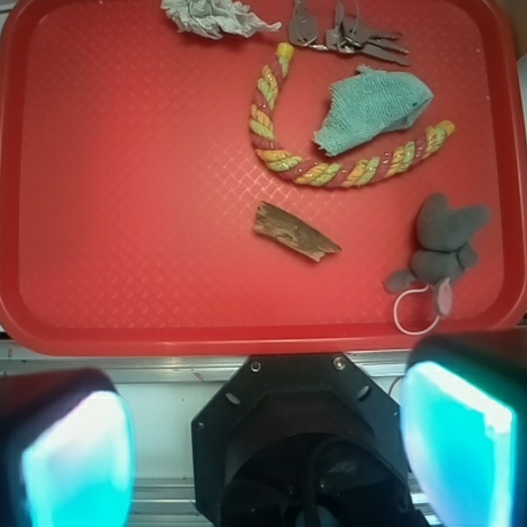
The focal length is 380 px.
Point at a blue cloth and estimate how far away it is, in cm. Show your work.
Pixel: (370, 110)
Edge pixels: (324, 119), (423, 82)
Size in pixels = √((423 - 324)² + (119 - 82)²) = 106 px
Physical size ≈ 7.5 cm
Distance from the camera = focal length × physical size / size in pixels = 380 × 7.5 / 106 = 26.9 cm
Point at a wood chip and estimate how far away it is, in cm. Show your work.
Pixel: (297, 231)
Edge pixels: (256, 214), (335, 253)
Size in pixels = √((335 - 256)² + (253 - 214)²) = 88 px
Physical size ≈ 6.5 cm
Distance from the camera = focal length × physical size / size in pixels = 380 × 6.5 / 88 = 28.1 cm
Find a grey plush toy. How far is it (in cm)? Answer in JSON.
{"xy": [441, 242], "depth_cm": 26.0}
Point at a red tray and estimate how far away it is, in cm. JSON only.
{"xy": [128, 205], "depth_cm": 28.7}
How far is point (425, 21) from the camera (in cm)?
29.8
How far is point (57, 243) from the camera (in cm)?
28.5
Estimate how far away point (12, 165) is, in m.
0.281
